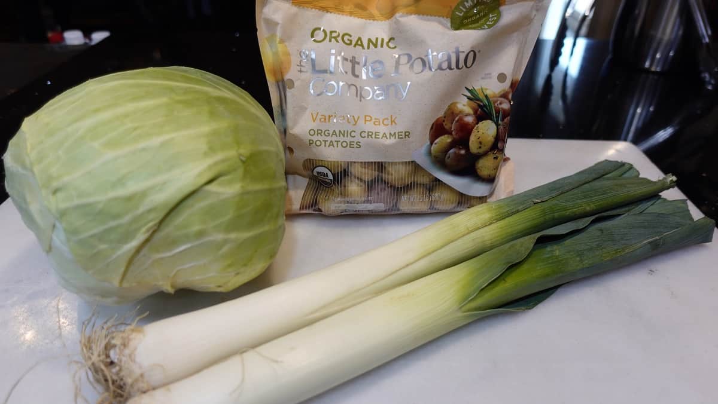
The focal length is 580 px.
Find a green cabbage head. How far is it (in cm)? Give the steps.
Location: (151, 183)
Edges: (7, 177), (285, 190)
Span in pixels = √((285 − 7)² + (190 − 177)²) = 278 px
Actual span ≈ 18.0 cm
Depth = focal length × actual span / span in pixels = 580 × 18.0 / 278 = 37.6 cm
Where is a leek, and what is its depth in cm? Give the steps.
Location: (349, 281)
Edges: (91, 372), (672, 178)
Span in pixels = √((672 − 91)² + (372 − 178)²) = 613 px
Actual span ≈ 44.3 cm
Depth = focal length × actual span / span in pixels = 580 × 44.3 / 613 = 41.9 cm
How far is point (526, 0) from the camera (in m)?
0.47
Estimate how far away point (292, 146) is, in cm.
51.3
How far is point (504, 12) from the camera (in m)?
0.47
